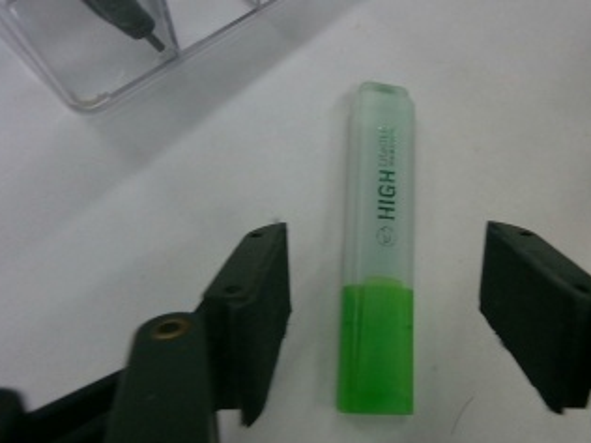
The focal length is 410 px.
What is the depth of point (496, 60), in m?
0.194
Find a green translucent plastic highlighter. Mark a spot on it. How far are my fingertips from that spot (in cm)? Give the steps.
Where the fingertips would meet: pixel (387, 251), depth ≈ 11.4 cm
Green translucent plastic highlighter: pixel (376, 333), depth ≈ 13.0 cm
Forward = object depth − fingertip depth = 13.0 − 11.4 = 1.6 cm
Right of the fingertips ≈ -0.2 cm
Down from the fingertips ≈ 2.7 cm
Total distance = √(forward² + right² + down²) = √(1.6² + (-0.2)² + 2.7²) = 3.1 cm
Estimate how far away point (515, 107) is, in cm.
18.7
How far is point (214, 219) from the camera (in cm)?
14.4
